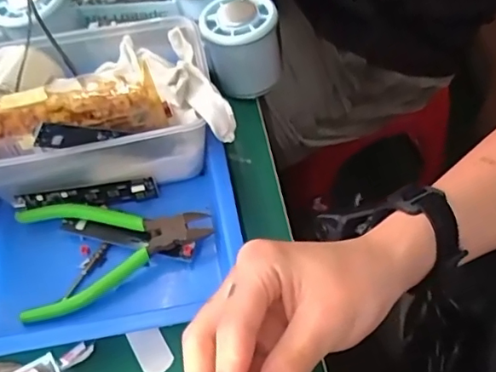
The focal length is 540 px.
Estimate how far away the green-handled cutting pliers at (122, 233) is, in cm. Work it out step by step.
Edge pixels: (20, 222), (210, 215)
True size across the view ≈ 12.0 cm
Size in the image = sqrt((210 - 20)^2 + (222 - 215)^2) = 190 px
Depth = focal length * true size / size in the image = 540 * 12.0 / 190 = 34.1 cm
